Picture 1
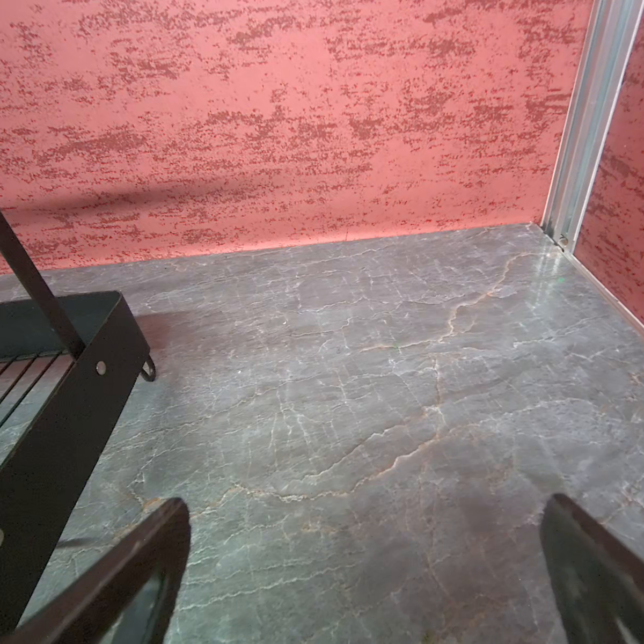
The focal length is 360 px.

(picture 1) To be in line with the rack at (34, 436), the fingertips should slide 15.9 centimeters to the left.
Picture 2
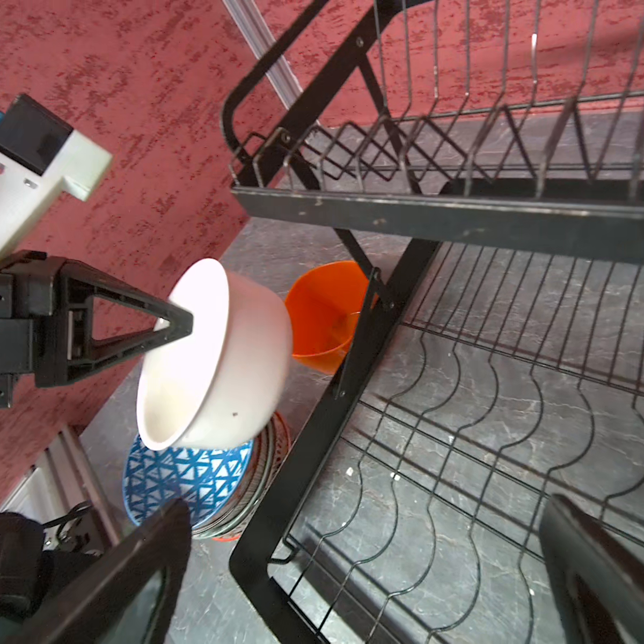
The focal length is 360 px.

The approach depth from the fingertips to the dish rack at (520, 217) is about 4.6 centimeters.
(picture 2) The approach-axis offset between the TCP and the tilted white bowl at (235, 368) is 11.2 centimeters.
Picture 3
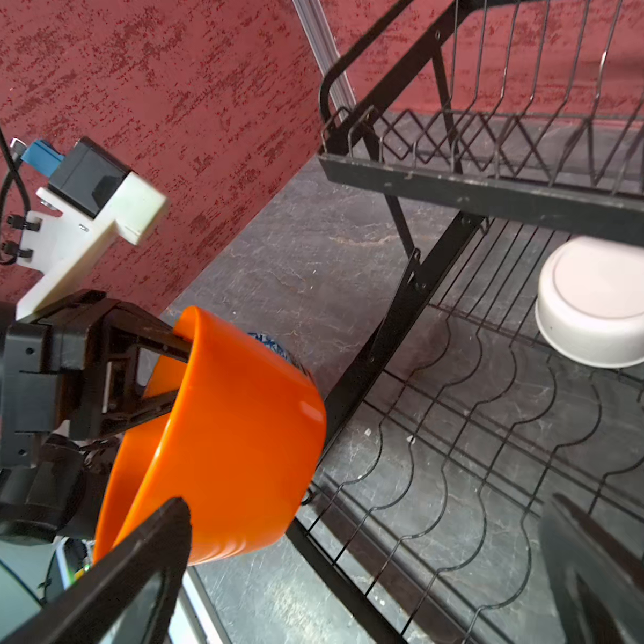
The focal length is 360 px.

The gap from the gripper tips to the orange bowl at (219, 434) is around 7.1 centimeters.
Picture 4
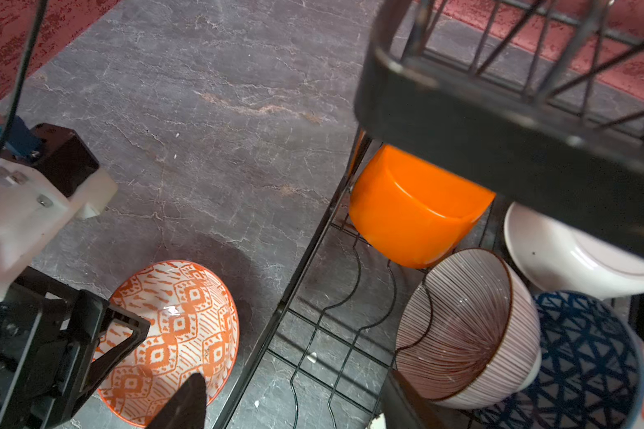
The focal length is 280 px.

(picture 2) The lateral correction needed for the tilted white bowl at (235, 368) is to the left.
